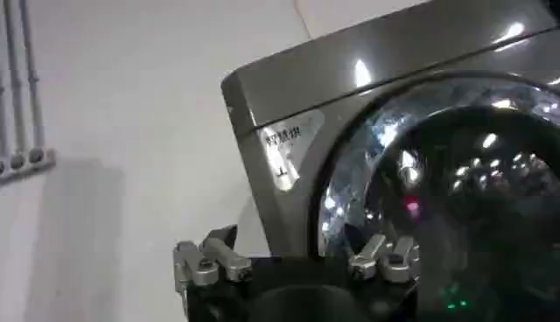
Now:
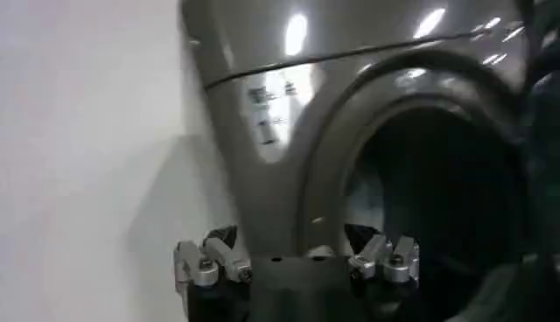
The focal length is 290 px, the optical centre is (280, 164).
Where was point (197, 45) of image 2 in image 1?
[231, 110]
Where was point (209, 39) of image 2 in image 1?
[240, 104]
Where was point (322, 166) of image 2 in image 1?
[328, 190]
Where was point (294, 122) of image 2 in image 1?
[302, 156]
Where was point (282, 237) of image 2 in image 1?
[297, 249]
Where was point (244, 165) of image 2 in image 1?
[266, 193]
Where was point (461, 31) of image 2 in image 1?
[471, 49]
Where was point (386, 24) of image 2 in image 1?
[383, 63]
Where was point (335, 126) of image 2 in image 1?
[338, 156]
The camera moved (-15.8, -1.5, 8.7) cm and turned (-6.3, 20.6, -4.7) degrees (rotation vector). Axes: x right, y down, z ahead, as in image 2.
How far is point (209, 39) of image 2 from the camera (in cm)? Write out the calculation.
Same point in image 1: (240, 104)
Lens distortion: small
Corrected for the turn = (240, 104) rotated by (6.3, -20.6, 4.7) degrees = (127, 51)
Shift in x = 127 - 209 = -82 px
Pixels from centre = 127 - 280 = -153 px
Depth = (focal length · move right - pixels from centre · move ahead) / shift = (290 · (-15.8) - (-153) · 8.7) / (-82) = (-4582 - (-1331.1)) / (-82) = -3250.9 / (-82) = 39.6 cm
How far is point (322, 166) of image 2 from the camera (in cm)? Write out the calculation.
Same point in image 1: (328, 190)
Lens distortion: small
Corrected for the turn = (328, 190) rotated by (6.3, -20.6, 4.7) degrees = (222, 157)
Shift in x = 222 - 322 = -100 px
Pixels from centre = 222 - 280 = -58 px
Depth = (focal length · move right - pixels from centre · move ahead) / shift = (290 · (-15.8) - (-58) · 8.7) / (-100) = (-4582 - (-504.6)) / (-100) = -4077.4 / (-100) = 40.8 cm
